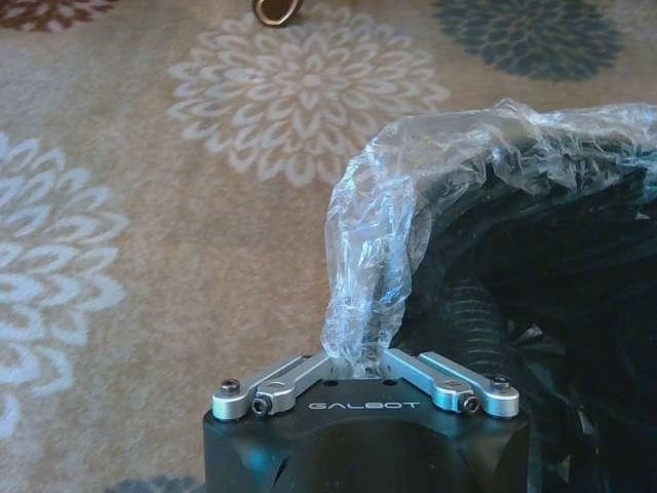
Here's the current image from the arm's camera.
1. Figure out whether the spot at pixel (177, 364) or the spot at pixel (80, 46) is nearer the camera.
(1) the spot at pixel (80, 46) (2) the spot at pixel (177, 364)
2
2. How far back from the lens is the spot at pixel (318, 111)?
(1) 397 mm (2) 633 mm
2
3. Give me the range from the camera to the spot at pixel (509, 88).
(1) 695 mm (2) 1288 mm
1
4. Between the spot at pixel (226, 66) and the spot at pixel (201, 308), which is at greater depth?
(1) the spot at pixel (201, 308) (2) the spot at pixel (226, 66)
2
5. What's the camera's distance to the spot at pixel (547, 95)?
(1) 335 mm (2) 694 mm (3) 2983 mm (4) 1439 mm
2
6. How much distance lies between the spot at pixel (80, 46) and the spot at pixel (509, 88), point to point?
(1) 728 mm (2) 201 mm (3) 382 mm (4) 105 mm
1
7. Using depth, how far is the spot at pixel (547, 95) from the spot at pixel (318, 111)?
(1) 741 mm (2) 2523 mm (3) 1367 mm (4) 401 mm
4
